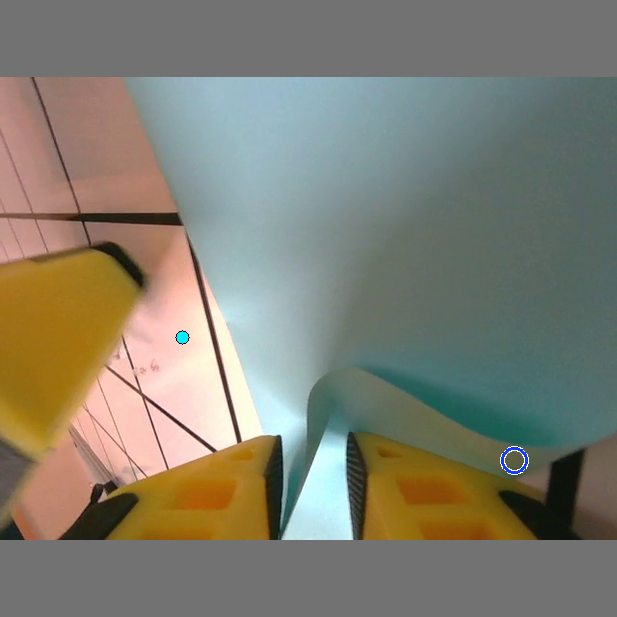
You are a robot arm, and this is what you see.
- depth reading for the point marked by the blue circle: 6.5 cm
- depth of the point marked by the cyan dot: 14.5 cm
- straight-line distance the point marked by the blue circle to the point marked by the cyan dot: 11.6 cm
